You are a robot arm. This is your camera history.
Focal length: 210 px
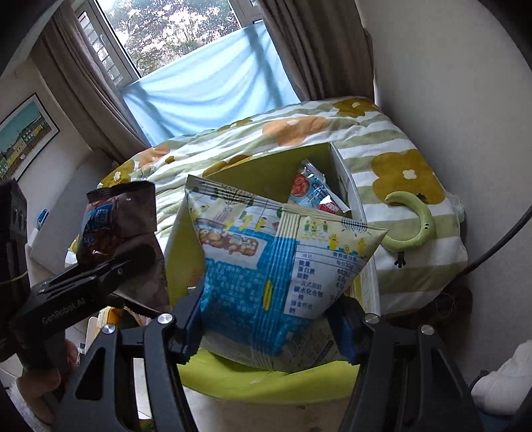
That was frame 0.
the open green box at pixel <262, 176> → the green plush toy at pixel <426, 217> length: 44.9 centimeters
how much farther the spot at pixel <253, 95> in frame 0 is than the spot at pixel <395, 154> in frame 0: 64.9 centimeters
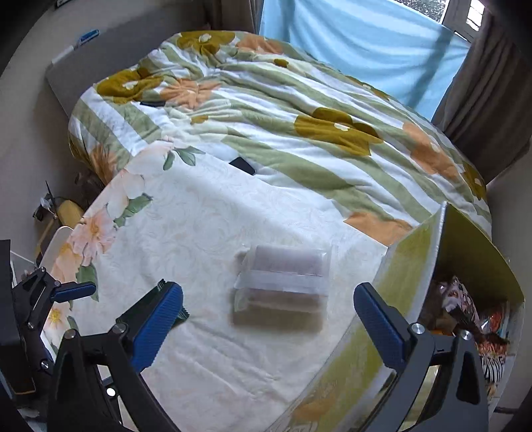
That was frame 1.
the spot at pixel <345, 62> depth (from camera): 86.6 centimeters
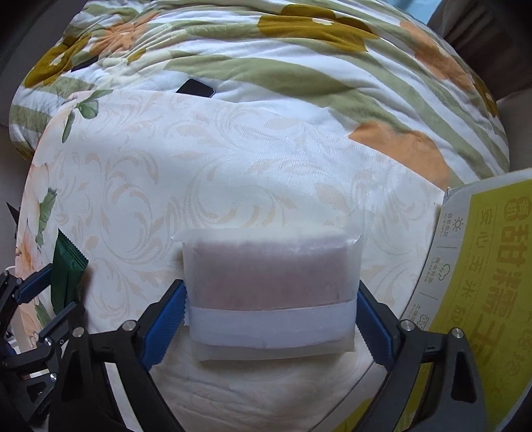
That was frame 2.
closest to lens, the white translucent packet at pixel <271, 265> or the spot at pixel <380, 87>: the white translucent packet at pixel <271, 265>
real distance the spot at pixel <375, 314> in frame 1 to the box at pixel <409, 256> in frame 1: 10.7 centimeters
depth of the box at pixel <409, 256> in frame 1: 15.0 centimeters
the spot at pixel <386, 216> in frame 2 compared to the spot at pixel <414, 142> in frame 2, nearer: the spot at pixel <386, 216> in frame 2
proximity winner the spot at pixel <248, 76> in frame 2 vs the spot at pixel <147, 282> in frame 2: the spot at pixel <147, 282> in frame 2
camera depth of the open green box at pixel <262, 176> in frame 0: 32.8 centimeters
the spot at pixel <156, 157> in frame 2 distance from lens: 9.9 centimeters
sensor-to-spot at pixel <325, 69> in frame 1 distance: 71.7 centimeters
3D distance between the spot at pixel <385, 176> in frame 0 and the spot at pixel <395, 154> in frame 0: 13.1 centimeters
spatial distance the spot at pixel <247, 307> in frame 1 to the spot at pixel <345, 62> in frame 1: 135.8 centimeters
